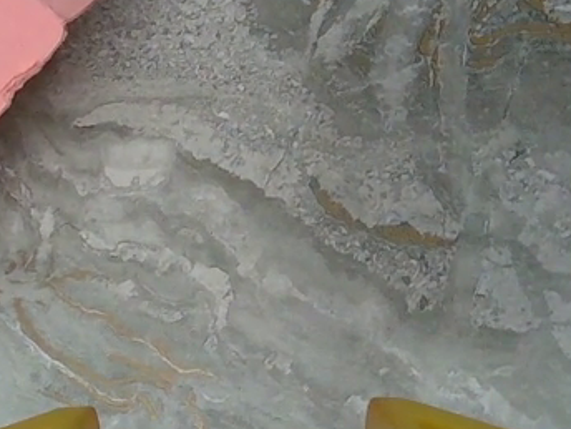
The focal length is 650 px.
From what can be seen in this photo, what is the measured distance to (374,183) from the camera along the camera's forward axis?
17.1 cm

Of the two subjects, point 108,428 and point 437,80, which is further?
point 108,428

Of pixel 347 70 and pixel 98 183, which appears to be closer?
pixel 347 70

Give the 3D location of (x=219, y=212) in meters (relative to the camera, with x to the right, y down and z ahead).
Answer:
(-0.019, -0.001, 0.184)

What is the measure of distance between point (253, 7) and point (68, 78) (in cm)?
6.6

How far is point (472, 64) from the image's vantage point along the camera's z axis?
166 mm

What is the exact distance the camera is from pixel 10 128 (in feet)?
0.689

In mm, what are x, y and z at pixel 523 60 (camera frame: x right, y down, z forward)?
(58, -38, 162)

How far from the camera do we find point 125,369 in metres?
0.189

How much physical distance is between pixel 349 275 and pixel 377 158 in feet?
0.102

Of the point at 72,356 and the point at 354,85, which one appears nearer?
the point at 354,85

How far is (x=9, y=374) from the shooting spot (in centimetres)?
20.2

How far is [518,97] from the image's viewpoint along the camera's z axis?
16.2 centimetres

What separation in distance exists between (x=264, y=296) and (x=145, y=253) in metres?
0.039

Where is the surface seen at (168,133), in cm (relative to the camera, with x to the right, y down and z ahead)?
(-3.5, -2.4, 19.1)

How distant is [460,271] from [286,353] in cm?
5.0

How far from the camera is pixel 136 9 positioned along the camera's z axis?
0.650 ft

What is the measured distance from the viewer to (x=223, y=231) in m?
0.183

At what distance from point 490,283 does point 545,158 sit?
0.032 metres

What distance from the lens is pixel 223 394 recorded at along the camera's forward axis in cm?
17.9

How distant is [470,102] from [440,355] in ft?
0.206
